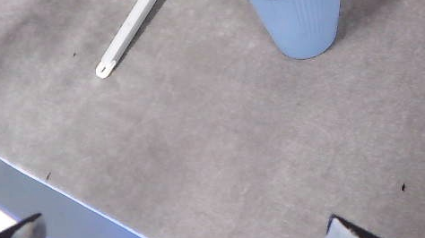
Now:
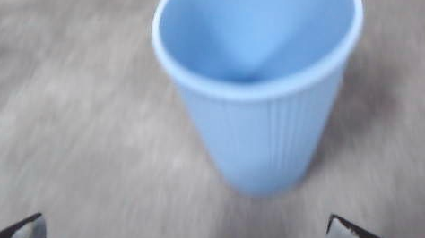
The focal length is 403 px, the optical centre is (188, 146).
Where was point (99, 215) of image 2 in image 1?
[205, 78]
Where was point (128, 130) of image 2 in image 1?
[220, 26]
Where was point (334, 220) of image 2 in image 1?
on the gripper
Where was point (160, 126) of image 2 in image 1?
[240, 22]
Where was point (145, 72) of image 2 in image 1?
out of view
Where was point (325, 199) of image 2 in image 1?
[344, 57]
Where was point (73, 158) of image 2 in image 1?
[186, 47]
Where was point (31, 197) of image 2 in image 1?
[165, 72]
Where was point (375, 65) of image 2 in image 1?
out of view
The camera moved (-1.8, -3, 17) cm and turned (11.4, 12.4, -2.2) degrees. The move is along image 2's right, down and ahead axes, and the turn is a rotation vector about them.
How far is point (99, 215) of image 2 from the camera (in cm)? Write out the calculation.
Same point in image 1: (205, 78)
Lens distortion: small
Corrected for the turn = (205, 78) rotated by (-11.4, -12.4, 2.2) degrees = (118, 158)
Shift in y = 158 - 215 = -57 px
Pixels from centre = 158 - 146 = 12 px
Depth = (focal length · move down - pixels from centre · move ahead) / shift = (403 · (-3) - 12 · 17) / (-57) = (-1209 - 204) / (-57) = -1413 / (-57) = 24.8 cm
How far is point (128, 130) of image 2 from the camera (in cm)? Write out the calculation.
Same point in image 1: (220, 26)
Lens distortion: small
Corrected for the turn = (220, 26) rotated by (-11.4, -12.4, 2.2) degrees = (135, 109)
Shift in y = 109 - 130 = -21 px
Pixels from centre = 109 - 146 = -37 px
Depth = (focal length · move down - pixels from centre · move ahead) / shift = (403 · (-3) - (-37) · 17) / (-21) = (-1209 - (-629)) / (-21) = -580 / (-21) = 27.6 cm
